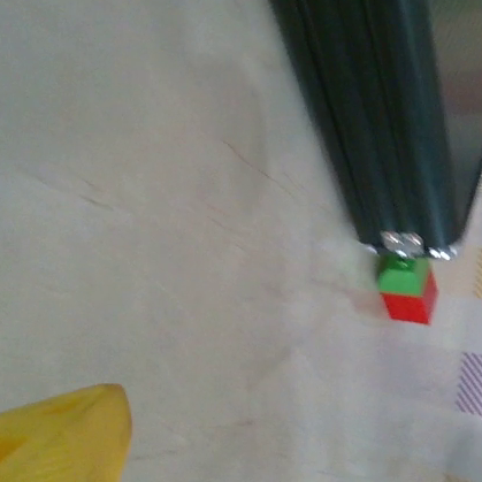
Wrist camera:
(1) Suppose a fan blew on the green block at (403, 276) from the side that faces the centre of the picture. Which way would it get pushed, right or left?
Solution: Right
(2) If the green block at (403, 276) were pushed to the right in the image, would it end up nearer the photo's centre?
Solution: No
